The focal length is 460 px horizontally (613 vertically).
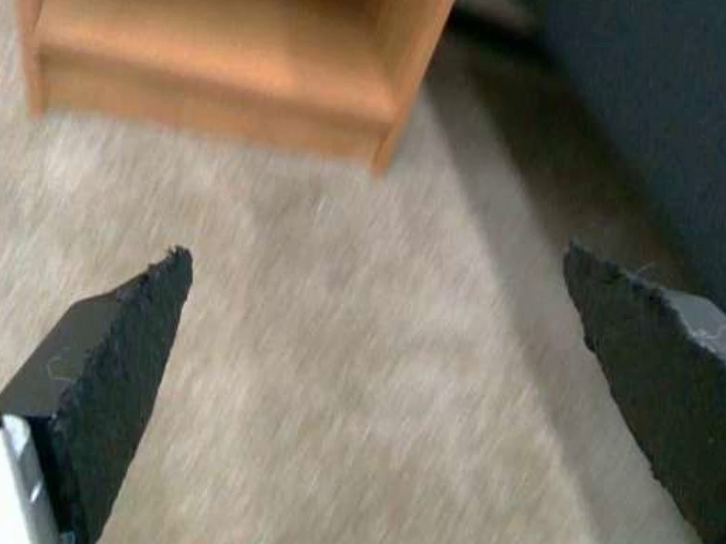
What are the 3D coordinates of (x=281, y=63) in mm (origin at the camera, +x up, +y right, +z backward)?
(179, -93, -519)

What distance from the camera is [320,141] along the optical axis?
54.5 cm

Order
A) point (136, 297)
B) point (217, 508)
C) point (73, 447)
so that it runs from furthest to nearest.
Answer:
point (217, 508)
point (136, 297)
point (73, 447)

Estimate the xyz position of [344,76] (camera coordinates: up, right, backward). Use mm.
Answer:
(174, -22, -541)

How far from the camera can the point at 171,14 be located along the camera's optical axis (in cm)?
49.3

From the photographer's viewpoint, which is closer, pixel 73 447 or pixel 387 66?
pixel 73 447

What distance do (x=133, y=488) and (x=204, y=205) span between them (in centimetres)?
23.1

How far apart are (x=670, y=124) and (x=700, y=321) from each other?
1.219 ft

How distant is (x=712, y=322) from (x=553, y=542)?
439mm

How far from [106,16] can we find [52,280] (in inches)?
8.51

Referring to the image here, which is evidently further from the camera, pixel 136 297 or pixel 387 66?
pixel 387 66

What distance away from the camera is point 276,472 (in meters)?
0.387

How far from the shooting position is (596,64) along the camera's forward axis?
1.504ft

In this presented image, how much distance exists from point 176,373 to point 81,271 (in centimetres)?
11.3

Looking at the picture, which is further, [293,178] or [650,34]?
[293,178]

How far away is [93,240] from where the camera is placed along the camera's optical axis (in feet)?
1.382

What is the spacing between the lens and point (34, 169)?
1.415 ft

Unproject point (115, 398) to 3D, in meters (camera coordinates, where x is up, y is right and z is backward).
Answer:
(-0.018, -0.047, -0.085)

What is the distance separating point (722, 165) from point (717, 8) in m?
0.091

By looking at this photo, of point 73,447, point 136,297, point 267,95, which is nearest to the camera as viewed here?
point 73,447

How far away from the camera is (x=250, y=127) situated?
520 millimetres

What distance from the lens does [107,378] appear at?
0.270ft

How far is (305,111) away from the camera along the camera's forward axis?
1.717 feet
